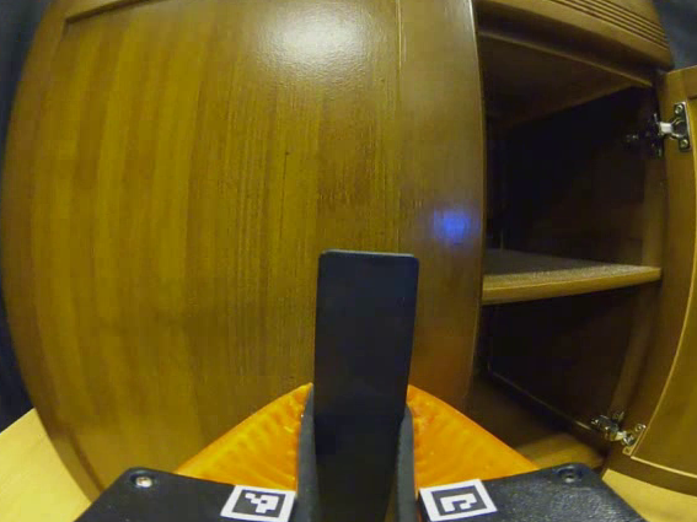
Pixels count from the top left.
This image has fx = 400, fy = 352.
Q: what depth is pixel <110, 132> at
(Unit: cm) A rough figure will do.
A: 15
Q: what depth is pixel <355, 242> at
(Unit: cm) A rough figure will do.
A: 14
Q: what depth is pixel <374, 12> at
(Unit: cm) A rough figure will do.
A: 13
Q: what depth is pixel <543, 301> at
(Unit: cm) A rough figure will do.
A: 50
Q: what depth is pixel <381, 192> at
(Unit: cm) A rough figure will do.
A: 14
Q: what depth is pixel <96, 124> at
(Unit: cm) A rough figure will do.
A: 15
